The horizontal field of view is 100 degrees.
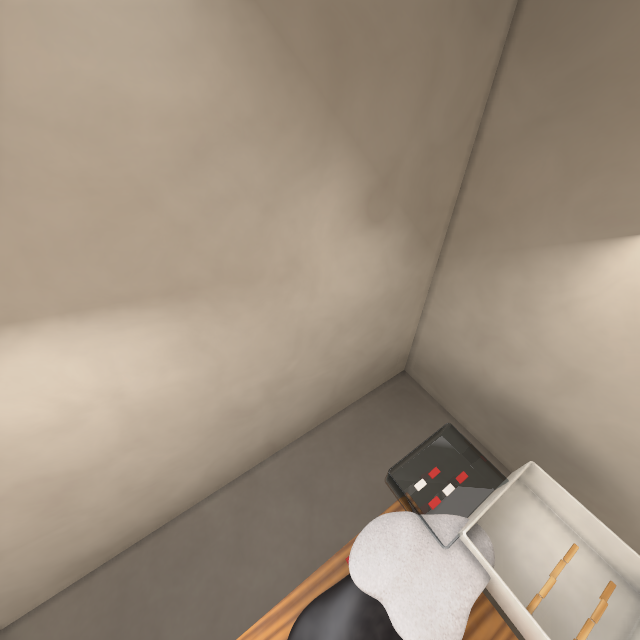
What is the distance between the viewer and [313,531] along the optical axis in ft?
6.231

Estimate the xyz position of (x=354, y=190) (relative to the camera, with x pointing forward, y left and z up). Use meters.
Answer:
(1.140, -0.147, 0.552)

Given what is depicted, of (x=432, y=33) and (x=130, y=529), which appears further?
(x=130, y=529)

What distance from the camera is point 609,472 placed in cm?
146.6

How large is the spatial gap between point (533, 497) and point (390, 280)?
1.352 m

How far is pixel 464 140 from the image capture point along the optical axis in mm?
1317

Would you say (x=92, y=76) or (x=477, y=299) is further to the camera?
(x=477, y=299)

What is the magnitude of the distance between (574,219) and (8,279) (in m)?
2.004

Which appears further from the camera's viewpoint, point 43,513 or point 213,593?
point 213,593

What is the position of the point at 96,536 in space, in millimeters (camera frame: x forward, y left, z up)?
(1601, 1337, -1295)

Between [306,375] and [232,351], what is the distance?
64.7 cm

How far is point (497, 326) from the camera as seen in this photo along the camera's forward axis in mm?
1678

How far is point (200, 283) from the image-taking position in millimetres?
1011

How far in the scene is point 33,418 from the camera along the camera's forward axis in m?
0.969

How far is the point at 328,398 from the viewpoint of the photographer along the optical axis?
221.7cm

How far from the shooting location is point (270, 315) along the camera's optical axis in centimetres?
130.5

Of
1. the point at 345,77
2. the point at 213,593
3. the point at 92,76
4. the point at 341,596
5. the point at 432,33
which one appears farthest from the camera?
the point at 213,593

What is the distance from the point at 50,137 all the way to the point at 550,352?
2.150 metres

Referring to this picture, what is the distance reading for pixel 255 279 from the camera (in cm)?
113.4

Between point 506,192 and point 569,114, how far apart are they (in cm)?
33.8

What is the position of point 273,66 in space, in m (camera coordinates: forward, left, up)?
(0.748, 0.130, 0.709)

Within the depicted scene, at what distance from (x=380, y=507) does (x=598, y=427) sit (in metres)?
1.429

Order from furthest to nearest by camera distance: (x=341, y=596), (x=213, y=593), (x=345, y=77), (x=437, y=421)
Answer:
(x=437, y=421)
(x=213, y=593)
(x=341, y=596)
(x=345, y=77)
